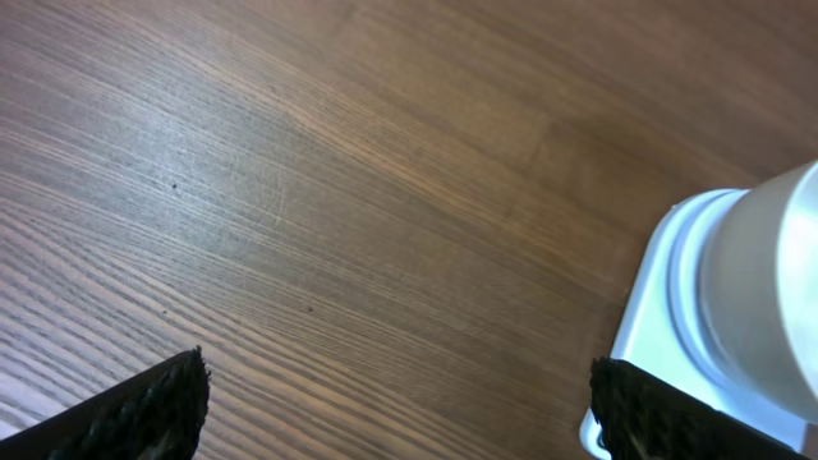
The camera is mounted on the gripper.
- Fingertips to the white bowl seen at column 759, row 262, what's the distance?
- 21.4 cm
